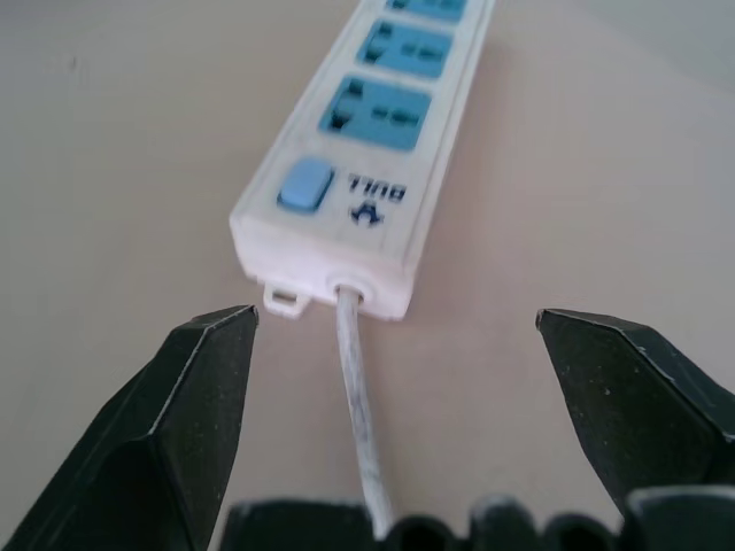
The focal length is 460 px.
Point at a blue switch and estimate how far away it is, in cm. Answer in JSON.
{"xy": [310, 177], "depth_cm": 14.2}
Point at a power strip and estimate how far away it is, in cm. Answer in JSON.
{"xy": [333, 212], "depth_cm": 14.0}
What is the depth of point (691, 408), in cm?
6.1
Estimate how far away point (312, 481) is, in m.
0.125
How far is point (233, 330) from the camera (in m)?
0.088
